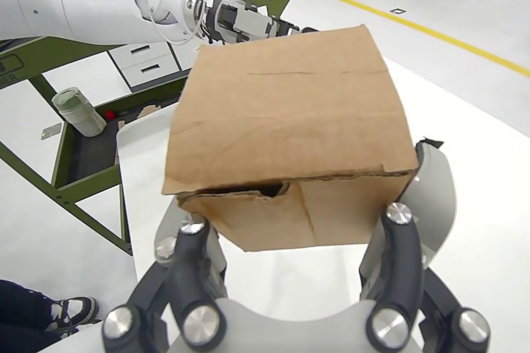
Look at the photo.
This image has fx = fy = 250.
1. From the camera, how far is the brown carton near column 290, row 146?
approximately 86 millimetres
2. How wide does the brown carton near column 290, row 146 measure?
approximately 82 millimetres
